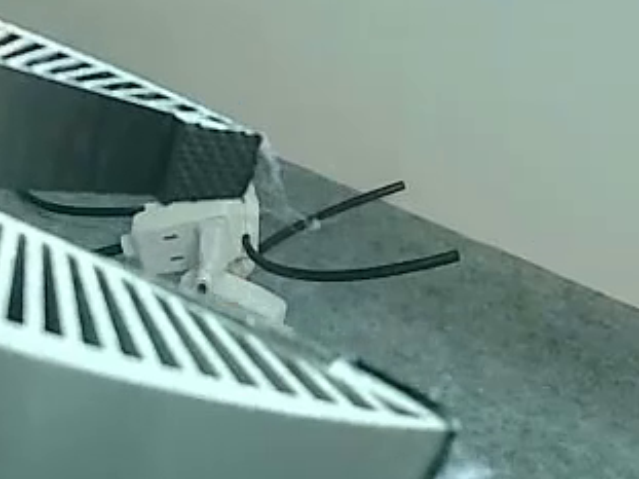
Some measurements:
The distance from the camera to the spot at column 81, row 101 is 159 mm.
The spot at column 553, row 1 has a depth from the camera of 487 mm.
Relative to the camera, the spot at column 278, row 346 sits at a depth of 94 mm.
The camera is separated from the spot at column 99, row 453 by 76 mm.
Of the spot at column 206, row 255 and the spot at column 25, row 112, the more distant from the viewpoint is the spot at column 206, row 255.
The picture puts the spot at column 77, row 95 at a depth of 158 mm.
The straight-line distance between the spot at column 278, row 346 and the spot at column 99, row 453 is 24 mm.
